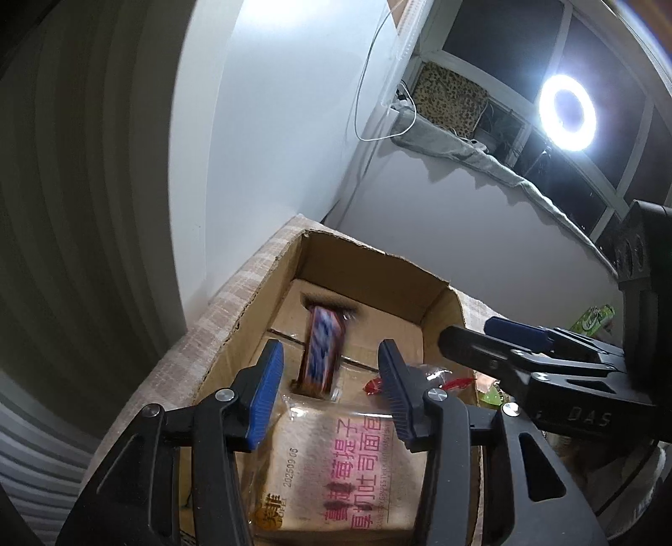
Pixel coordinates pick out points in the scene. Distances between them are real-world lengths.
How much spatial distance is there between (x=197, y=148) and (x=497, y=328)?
0.236 meters

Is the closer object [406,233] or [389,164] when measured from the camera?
[389,164]

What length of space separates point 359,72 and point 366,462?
19.05 inches

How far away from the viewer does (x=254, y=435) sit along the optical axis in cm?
6.7

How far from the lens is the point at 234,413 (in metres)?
0.072

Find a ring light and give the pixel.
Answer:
[568, 112]

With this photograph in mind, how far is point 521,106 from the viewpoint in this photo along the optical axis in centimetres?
85.1

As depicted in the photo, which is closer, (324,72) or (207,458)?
(207,458)

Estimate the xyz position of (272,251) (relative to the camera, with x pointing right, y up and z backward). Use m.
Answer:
(-0.071, 0.034, -0.307)

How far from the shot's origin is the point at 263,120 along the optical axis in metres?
0.177

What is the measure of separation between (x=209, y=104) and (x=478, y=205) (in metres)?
0.744

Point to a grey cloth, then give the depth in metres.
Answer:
[471,153], 0.569 metres

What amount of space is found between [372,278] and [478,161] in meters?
0.577

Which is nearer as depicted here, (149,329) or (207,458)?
(207,458)

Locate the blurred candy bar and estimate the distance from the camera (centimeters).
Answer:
(321,347), 18.8 centimeters

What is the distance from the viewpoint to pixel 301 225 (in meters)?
0.357

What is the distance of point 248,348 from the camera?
0.576ft

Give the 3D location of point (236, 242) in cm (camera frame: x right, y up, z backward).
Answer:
(-9.3, 3.7, -24.2)

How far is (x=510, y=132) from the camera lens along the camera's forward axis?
3.111ft

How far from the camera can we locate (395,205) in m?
0.732
